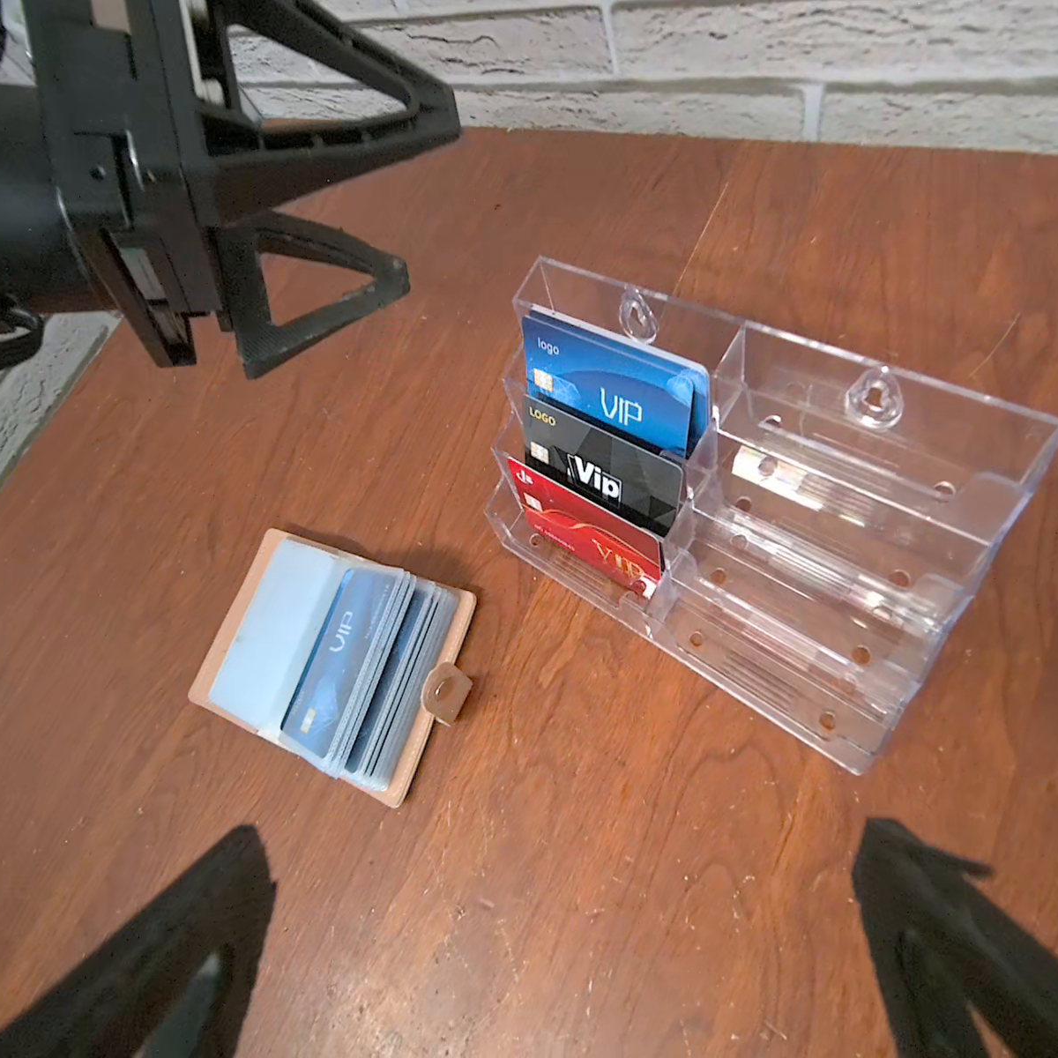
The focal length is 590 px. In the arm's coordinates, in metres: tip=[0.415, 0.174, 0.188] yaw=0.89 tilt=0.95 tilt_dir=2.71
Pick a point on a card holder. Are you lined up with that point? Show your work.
Card holder: at (267, 633)
Spot straight below the gripper: (708, 836)
Error right in the image ≈ -0.240 m
Error up in the image ≈ 0.095 m
Image right, in the arm's axes = (cos(yaw), sin(yaw)) = (cos(0.89), sin(0.89)) = (0.629, 0.777)
Image up, in the arm's axes = (-sin(yaw), cos(yaw)) = (-0.777, 0.629)
Move = error right × image right + error up × image up = -0.240 × (0.629, 0.777) + 0.095 × (-0.777, 0.629) = (-0.225, -0.127) m
Goal = tip + move = (0.415, 0.174) + (-0.225, -0.127) = (0.190, 0.047) m
Length of the move = √((-0.225)² + (-0.127)²) = 0.258 m
Lined up (within 0.02 m)? 0.258 ≥ 0.02, so no
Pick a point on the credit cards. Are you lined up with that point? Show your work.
Credit cards: at (335, 667)
Spot straight below the gripper: (708, 836)
Error right in the image ≈ -0.180 m
Error up in the image ≈ 0.071 m
Image right, in the arm's axes = (cos(yaw), sin(yaw)) = (cos(0.89), sin(0.89)) = (0.629, 0.777)
Image up, in the arm's axes = (-sin(yaw), cos(yaw)) = (-0.777, 0.629)
Move = error right × image right + error up × image up = -0.180 × (0.629, 0.777) + 0.071 × (-0.777, 0.629) = (-0.168, -0.095) m
Goal = tip + move = (0.415, 0.174) + (-0.168, -0.095) = (0.247, 0.079) m
Length of the move = √((-0.168)² + (-0.095)²) = 0.193 m
Lined up (within 0.02 m)? 0.193 ≥ 0.02, so no
